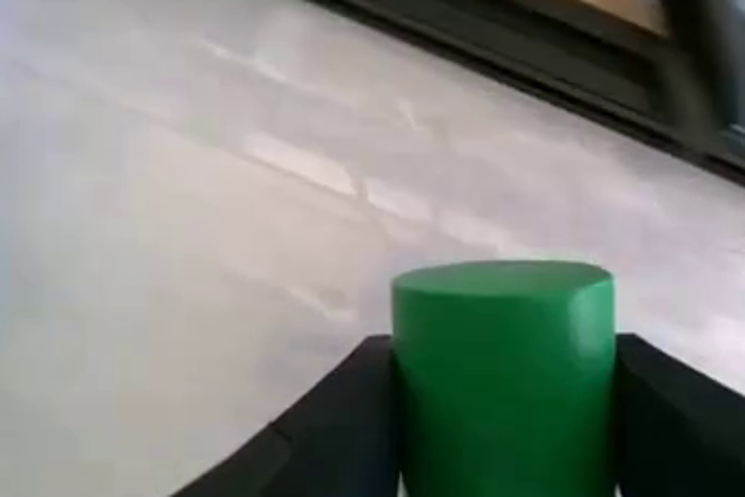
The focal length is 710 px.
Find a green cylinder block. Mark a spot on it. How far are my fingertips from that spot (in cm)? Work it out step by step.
Where the fingertips would meet: pixel (495, 380), depth ≈ 10.9 cm
Green cylinder block: pixel (502, 324), depth ≈ 8.5 cm
Ahead = object depth − fingertip depth = 8.5 − 10.9 = -2.4 cm
Right of the fingertips ≈ -0.2 cm
Down from the fingertips ≈ -1.1 cm
Distance = √(ahead² + right² + down²) = √((-2.4)² + (-0.2)² + (-1.1)²) = 2.6 cm
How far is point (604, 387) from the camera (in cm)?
9.1
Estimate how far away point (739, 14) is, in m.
0.157
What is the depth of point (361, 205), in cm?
18.8
